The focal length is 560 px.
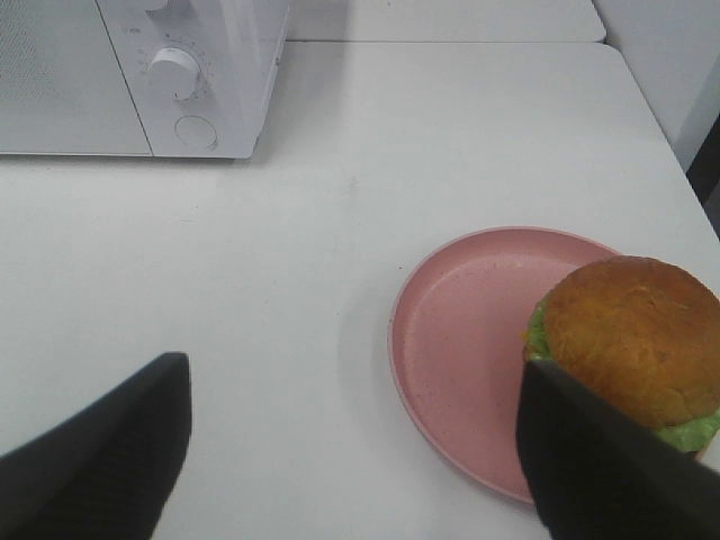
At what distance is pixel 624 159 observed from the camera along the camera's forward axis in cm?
53.4

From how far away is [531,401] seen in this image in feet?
0.378

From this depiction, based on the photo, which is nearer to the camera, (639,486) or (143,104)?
(639,486)

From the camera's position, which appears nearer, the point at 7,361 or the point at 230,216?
the point at 7,361

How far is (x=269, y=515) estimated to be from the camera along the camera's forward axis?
334 millimetres

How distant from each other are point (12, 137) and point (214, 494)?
1.232 feet

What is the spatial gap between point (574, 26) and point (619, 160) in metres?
0.242

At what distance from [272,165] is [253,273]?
0.130 meters

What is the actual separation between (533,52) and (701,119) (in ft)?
0.662

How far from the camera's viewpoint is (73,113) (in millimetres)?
488

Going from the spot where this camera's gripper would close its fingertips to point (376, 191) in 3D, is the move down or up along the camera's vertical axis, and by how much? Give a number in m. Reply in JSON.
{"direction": "up", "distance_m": 0.084}

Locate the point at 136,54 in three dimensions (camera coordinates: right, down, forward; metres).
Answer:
(-0.174, -0.152, 0.442)

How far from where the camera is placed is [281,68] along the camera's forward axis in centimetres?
64.3

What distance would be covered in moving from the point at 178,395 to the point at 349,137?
1.553ft

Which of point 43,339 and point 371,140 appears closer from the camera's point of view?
point 43,339

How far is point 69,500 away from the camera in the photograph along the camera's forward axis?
2.69 inches

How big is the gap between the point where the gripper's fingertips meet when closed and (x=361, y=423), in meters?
0.262

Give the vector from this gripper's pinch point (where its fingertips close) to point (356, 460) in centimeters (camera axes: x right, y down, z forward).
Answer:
(-0.3, 10.1, 23.3)

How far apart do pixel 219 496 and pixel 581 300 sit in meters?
0.242

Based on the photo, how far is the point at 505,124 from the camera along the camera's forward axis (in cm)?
57.2

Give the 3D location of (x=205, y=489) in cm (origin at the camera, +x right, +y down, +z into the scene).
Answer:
(-9.4, 14.6, 34.5)

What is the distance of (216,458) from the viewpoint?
1.171 feet

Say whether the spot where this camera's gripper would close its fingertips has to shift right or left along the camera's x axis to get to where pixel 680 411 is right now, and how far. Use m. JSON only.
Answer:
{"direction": "right", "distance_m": 0.160}

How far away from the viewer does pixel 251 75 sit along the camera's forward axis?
0.494 meters

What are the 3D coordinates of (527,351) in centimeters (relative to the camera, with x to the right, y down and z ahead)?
(10.8, 6.6, 36.5)

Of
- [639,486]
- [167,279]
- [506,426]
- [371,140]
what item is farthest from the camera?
[371,140]

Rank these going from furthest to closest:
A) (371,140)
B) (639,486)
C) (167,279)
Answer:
(371,140)
(167,279)
(639,486)
